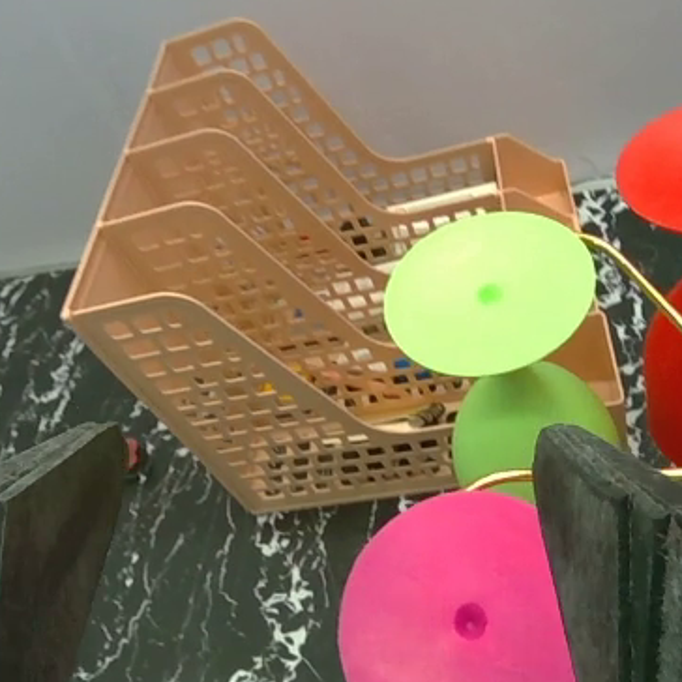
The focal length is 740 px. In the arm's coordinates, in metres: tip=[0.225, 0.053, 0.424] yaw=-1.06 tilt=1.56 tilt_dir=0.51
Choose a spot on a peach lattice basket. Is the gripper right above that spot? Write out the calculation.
Peach lattice basket: at (242, 235)
Spot straight below the gripper: (425, 582)
Error right in the image ≈ -0.129 m
Error up in the image ≈ 0.293 m
Image right, in the arm's axes = (cos(yaw), sin(yaw)) = (cos(-1.06), sin(-1.06)) = (0.489, -0.872)
Image up, in the arm's axes = (-sin(yaw), cos(yaw)) = (0.872, 0.489)
Move = error right * image right + error up * image up = -0.129 * (0.489, -0.872) + 0.293 * (0.872, 0.489) = (0.192, 0.256) m
Target = tip + move = (0.225, 0.053) + (0.192, 0.256) = (0.417, 0.309) m
Distance to move = sqrt(0.192^2 + 0.256^2) = 0.320 m
Lined up (within 0.02 m)? 0.320 >= 0.02, so no
